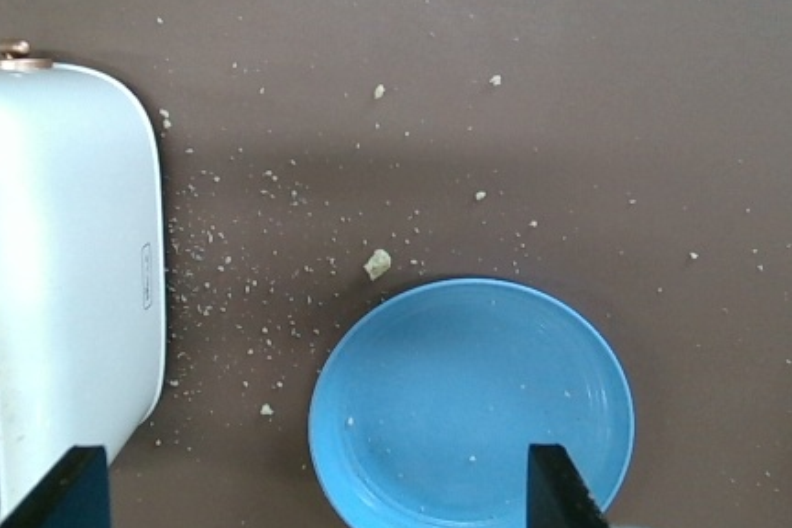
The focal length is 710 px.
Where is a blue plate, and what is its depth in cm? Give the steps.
Pixel: (470, 424)
Edge pixels: (341, 516), (596, 331)
Size in pixels = sqrt((596 - 341)^2 + (516 - 331)^2) = 315 px
Physical size: about 19.7 cm
Distance from the camera = focal length * physical size / size in pixels = 710 * 19.7 / 315 = 44.4 cm
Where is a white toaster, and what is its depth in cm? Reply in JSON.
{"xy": [32, 220], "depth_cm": 28.1}
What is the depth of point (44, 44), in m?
0.418
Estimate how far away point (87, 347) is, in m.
0.321
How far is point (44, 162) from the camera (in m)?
0.291
